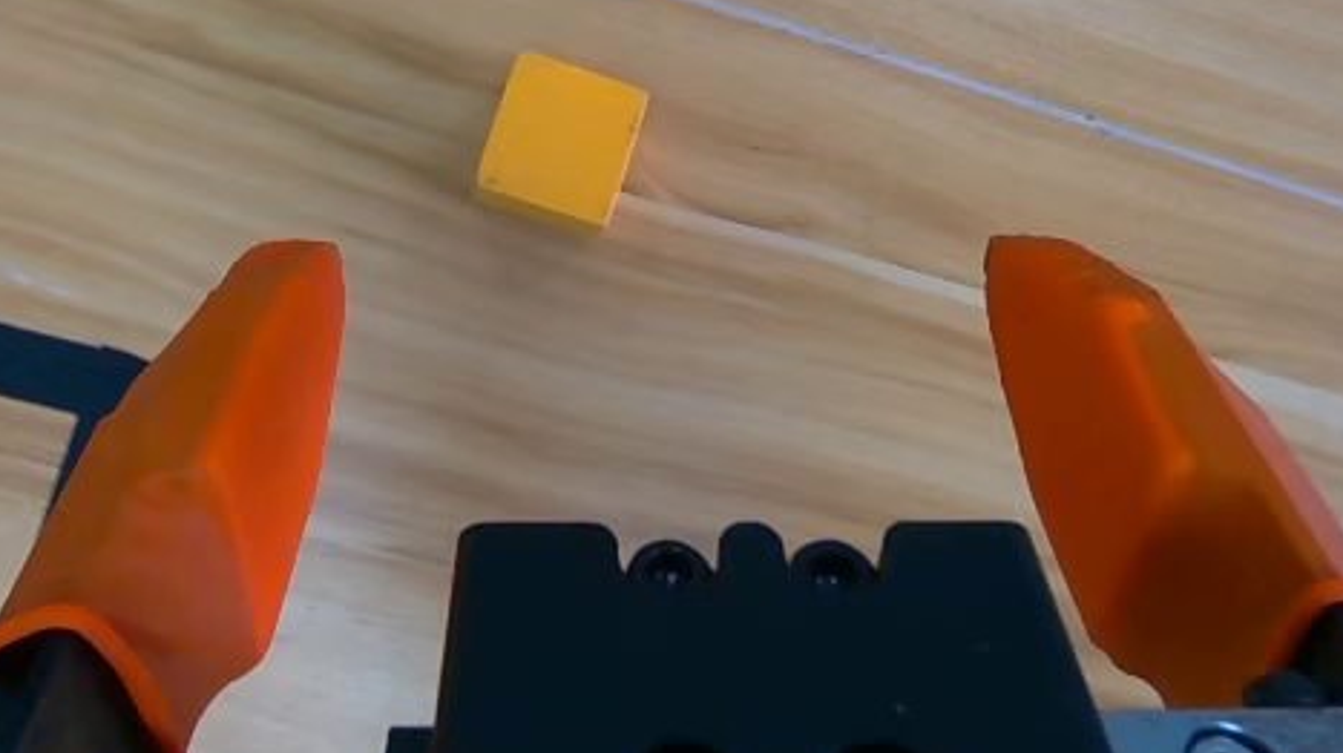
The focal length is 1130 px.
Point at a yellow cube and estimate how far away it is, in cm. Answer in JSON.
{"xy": [567, 122], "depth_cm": 31.3}
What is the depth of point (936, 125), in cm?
36.9
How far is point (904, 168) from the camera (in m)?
0.37
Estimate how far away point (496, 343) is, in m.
0.34
